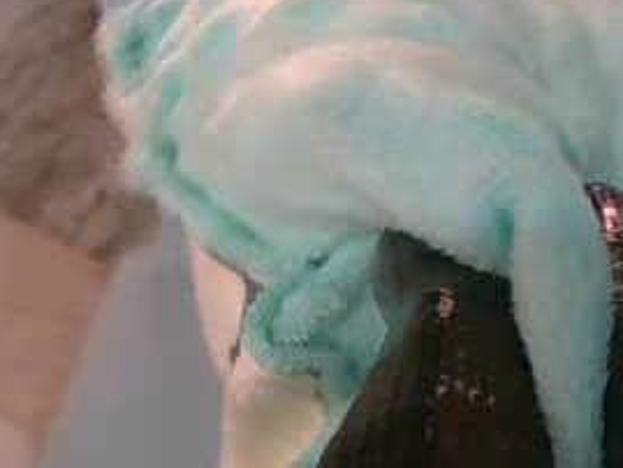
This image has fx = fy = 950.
- deeper object, pixel (x=545, y=198) vs pixel (x=369, y=1): pixel (x=369, y=1)
- proximity winner pixel (x=406, y=232) vs pixel (x=31, y=163): pixel (x=406, y=232)
- pixel (x=468, y=332) vs pixel (x=364, y=256) farther: pixel (x=364, y=256)
- pixel (x=255, y=267) z distance from camera: 4.6 inches
- real distance pixel (x=364, y=256) to pixel (x=369, y=1): 1.4 inches
